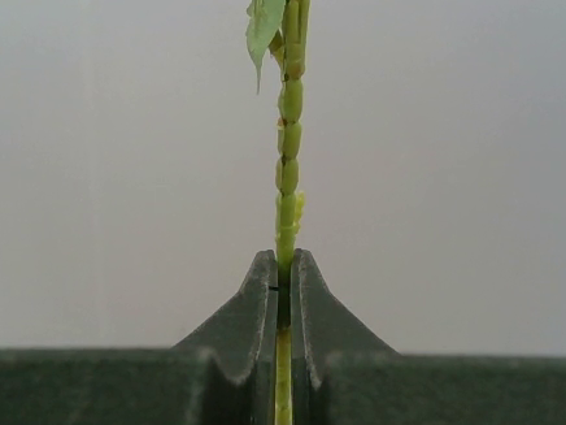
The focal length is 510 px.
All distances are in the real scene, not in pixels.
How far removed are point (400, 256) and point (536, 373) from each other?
1.663 ft

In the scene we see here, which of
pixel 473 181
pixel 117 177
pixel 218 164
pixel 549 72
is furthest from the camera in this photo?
pixel 117 177

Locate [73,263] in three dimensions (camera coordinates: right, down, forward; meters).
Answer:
(-0.285, 0.069, 0.698)

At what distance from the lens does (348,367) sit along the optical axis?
0.035 m

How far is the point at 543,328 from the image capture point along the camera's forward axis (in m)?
0.487

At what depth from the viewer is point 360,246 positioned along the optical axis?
1.780 feet

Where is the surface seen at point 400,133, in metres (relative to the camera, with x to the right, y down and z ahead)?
(0.117, -0.079, 0.505)

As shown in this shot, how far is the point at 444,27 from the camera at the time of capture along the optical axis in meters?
0.472

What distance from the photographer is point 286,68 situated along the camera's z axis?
0.367ft

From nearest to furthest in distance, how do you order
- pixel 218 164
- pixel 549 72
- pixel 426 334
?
pixel 549 72 → pixel 426 334 → pixel 218 164

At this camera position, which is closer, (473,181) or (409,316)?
(473,181)

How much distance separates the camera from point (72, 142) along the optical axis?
66.1 cm

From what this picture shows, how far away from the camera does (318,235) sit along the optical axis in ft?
1.829

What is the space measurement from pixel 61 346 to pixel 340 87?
1.761 ft

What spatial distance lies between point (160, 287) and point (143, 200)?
0.369ft

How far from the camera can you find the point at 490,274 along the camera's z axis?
0.498 metres

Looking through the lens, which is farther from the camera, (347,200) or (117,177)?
(117,177)

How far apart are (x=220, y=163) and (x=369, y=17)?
0.747 ft

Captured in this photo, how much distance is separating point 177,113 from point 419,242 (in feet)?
1.022

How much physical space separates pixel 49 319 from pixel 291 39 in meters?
0.731

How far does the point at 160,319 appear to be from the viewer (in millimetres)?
661

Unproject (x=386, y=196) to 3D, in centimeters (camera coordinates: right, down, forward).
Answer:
(10.6, -1.6, 52.2)

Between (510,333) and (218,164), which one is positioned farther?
(218,164)
